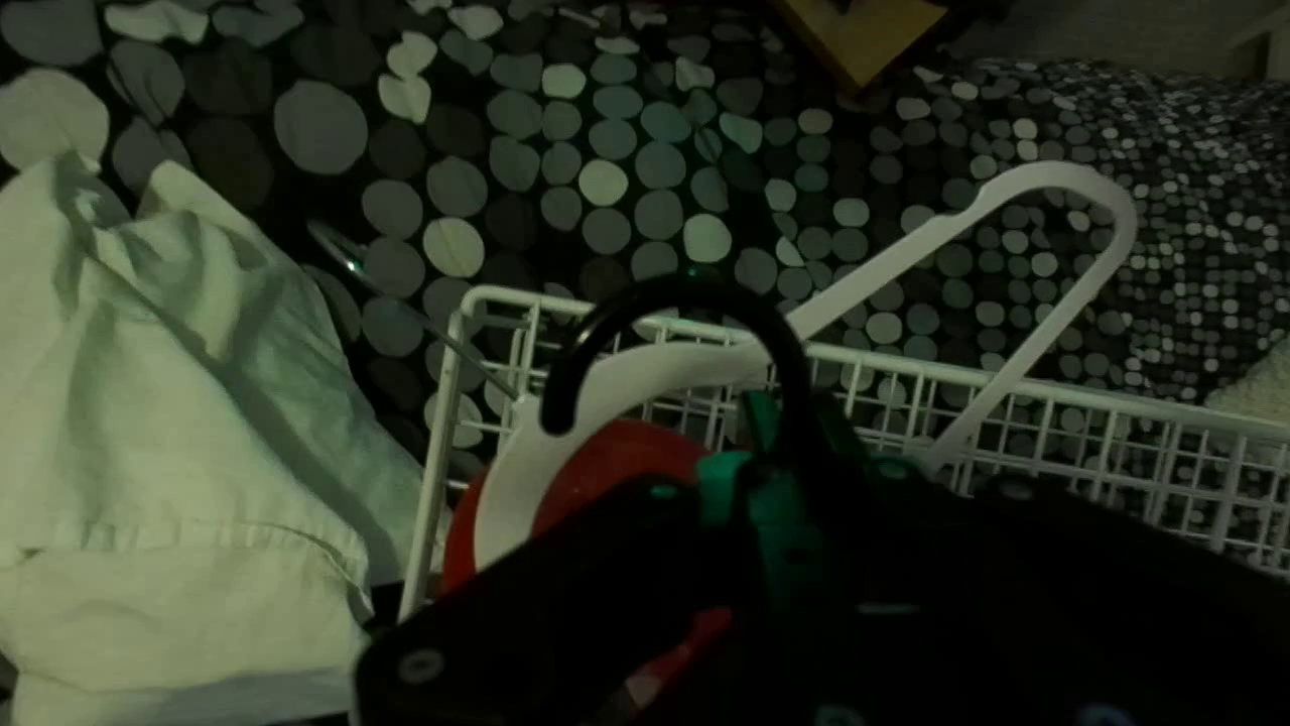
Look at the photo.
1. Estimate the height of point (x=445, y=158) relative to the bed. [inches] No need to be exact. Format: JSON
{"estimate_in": 0}
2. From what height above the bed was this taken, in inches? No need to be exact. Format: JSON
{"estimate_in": 25}
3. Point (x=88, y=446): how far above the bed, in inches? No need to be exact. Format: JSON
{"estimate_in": 9}
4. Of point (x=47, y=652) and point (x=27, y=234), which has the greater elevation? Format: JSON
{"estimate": "point (x=47, y=652)"}
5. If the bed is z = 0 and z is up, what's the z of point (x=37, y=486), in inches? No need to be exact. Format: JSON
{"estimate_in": 10}
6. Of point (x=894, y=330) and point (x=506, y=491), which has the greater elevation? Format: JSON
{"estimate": "point (x=506, y=491)"}
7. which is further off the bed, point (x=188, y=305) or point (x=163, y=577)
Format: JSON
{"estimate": "point (x=163, y=577)"}
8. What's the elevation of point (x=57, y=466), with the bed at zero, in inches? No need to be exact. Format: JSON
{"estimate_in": 10}
